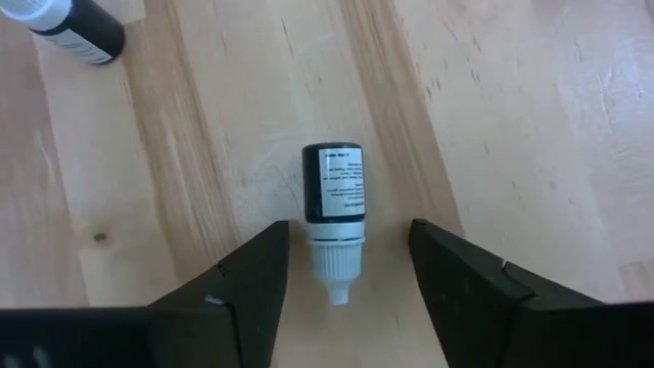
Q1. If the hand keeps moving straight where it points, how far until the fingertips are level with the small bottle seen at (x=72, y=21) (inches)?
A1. 0.6 in

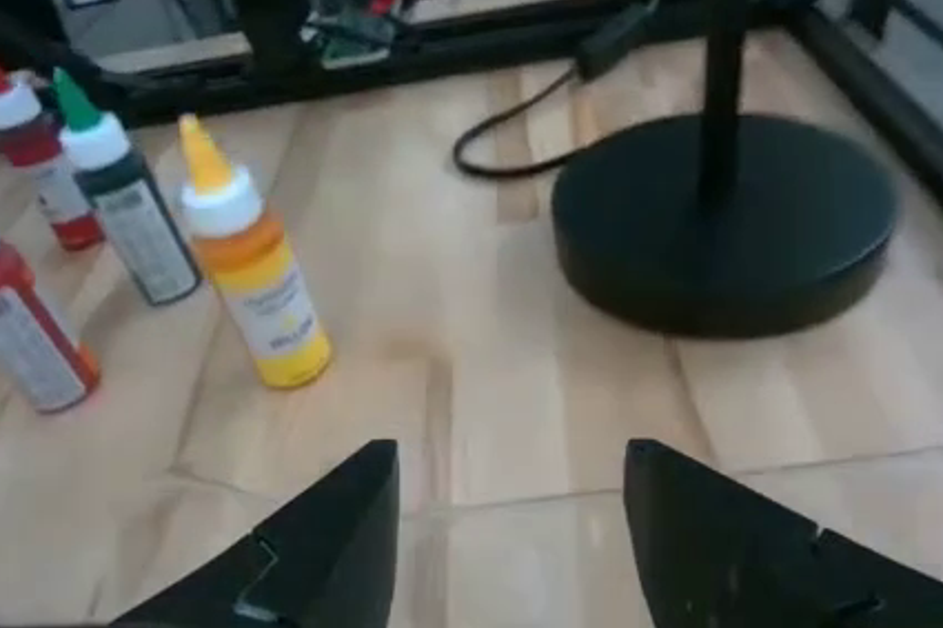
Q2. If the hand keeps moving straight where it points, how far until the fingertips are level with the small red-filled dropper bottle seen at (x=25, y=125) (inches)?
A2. 12.6 in

